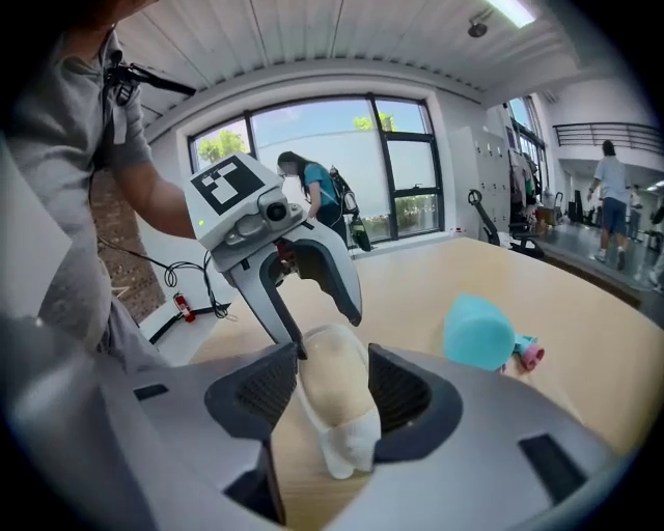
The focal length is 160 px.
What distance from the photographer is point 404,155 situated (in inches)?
72.46

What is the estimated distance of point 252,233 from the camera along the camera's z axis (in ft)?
0.44

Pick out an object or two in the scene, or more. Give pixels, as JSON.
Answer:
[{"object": "soap", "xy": [333, 393]}]

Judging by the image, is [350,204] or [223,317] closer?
[223,317]

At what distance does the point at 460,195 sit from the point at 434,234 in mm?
688

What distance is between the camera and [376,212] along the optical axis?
2.13 meters

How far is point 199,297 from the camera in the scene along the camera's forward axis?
187.5cm

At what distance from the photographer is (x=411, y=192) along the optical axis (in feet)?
6.70

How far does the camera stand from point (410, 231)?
229.3cm

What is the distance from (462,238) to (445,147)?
7.000ft

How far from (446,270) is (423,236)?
82.51 inches

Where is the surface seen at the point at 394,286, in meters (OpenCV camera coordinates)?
(0.160, 0.043, 0.373)

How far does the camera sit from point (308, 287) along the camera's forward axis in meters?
0.47

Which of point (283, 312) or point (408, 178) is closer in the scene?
point (283, 312)

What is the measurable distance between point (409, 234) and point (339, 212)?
153.3cm

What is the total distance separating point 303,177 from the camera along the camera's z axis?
1.18 m

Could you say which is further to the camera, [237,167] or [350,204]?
[350,204]

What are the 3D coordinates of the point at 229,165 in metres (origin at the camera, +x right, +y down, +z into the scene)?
(-0.101, -0.105, 0.125)
